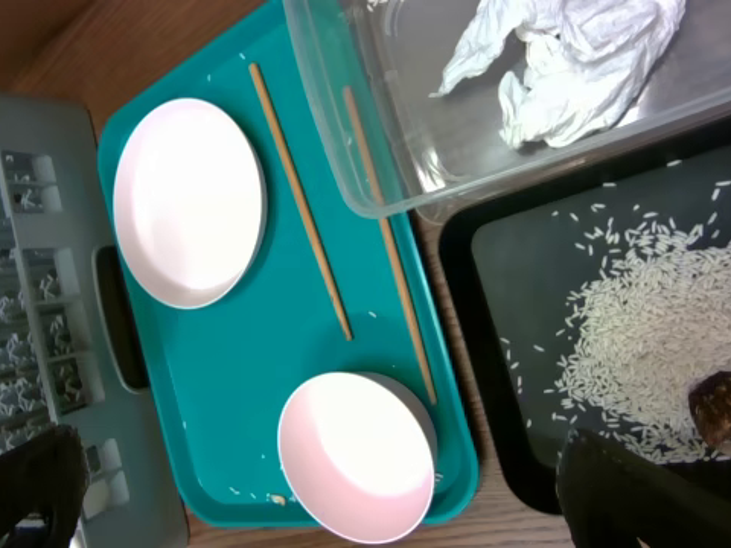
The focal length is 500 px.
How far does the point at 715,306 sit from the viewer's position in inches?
11.23

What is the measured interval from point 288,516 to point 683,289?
337 mm

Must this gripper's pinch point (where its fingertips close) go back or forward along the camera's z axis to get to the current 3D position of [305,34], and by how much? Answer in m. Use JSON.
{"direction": "forward", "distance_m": 0.176}

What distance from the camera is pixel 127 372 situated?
47.2 cm

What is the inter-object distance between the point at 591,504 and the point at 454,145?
280 mm

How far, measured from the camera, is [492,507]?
0.346m

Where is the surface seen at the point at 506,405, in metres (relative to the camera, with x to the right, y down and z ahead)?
(0.092, 0.087, 0.336)

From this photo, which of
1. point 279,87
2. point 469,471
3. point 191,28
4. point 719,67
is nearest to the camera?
point 719,67

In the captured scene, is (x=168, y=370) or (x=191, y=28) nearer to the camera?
(x=191, y=28)

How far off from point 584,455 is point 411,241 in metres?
0.260

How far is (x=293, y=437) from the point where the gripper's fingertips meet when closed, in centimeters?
29.3

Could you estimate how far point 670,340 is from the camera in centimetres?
29.5

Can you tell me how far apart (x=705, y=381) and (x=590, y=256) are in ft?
0.294

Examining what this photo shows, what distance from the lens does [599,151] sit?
11.68 inches

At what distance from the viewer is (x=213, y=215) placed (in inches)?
17.04

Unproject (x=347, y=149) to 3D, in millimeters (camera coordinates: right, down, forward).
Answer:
(-10, -68, 270)

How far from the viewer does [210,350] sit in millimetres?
452

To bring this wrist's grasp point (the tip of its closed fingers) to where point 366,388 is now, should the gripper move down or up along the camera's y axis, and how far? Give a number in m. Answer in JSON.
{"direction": "down", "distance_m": 0.049}

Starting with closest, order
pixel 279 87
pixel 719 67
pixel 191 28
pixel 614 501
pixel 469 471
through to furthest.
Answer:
pixel 614 501, pixel 719 67, pixel 469 471, pixel 279 87, pixel 191 28

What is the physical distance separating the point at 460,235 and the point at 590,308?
0.296ft

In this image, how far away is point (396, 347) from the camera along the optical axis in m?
0.369

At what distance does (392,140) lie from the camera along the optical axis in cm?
35.0

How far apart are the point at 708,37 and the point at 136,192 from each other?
1.472 feet

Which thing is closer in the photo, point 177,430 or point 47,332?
point 47,332

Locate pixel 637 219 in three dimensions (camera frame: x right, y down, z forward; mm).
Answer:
(156, -31, 299)

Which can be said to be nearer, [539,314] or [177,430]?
[539,314]

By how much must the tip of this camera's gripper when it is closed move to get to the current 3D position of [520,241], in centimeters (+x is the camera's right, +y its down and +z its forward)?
(10.7, -5.5, 23.3)
